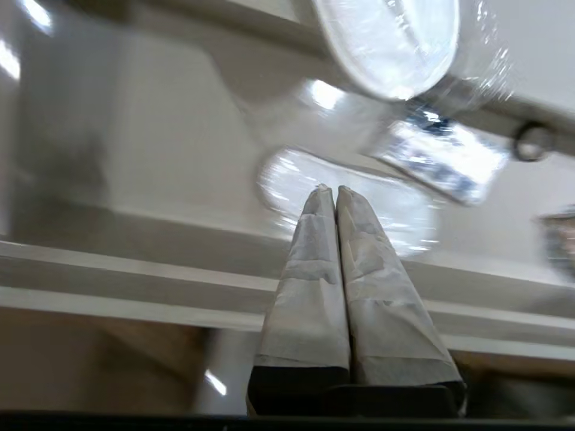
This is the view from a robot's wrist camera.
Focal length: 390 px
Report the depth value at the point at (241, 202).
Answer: 56.3cm.
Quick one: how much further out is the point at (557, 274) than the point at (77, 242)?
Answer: 30.1cm.
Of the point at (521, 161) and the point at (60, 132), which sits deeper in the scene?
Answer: The point at (521, 161).
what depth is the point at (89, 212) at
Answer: 51.0cm.
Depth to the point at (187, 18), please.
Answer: 49.1cm.
